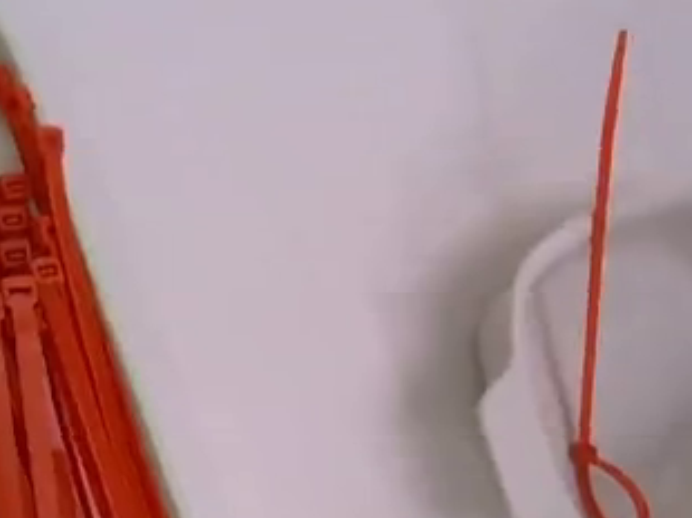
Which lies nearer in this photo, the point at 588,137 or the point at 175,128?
the point at 175,128

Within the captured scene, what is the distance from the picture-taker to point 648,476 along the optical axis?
0.394m

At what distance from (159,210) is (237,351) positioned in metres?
0.053

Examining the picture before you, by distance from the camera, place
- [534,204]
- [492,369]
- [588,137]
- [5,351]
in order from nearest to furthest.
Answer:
[5,351] → [492,369] → [534,204] → [588,137]

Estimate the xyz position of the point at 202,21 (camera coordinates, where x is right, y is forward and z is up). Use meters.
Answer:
(-0.052, 0.321, 0.084)

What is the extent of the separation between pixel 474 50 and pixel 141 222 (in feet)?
0.611

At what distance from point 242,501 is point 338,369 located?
62 millimetres

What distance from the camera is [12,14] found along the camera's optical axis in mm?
279

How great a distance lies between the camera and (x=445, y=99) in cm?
38.3

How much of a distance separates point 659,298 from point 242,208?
0.737 feet

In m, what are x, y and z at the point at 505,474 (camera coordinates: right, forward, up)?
(0.054, 0.292, -0.073)

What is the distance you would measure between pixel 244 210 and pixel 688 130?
0.284 m

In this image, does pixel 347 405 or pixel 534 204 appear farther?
pixel 534 204

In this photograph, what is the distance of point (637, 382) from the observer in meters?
0.405

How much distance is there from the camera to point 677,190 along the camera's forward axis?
0.400 meters

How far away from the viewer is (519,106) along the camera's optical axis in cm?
40.9

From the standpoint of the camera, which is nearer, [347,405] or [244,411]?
[244,411]

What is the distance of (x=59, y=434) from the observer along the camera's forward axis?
239 mm

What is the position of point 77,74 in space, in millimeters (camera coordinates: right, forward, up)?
(-87, 286, 59)

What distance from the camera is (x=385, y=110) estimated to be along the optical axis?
36.1 centimetres

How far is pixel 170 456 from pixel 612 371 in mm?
218

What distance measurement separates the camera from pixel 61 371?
24.1 centimetres

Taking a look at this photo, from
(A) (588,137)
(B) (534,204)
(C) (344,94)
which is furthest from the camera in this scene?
(A) (588,137)
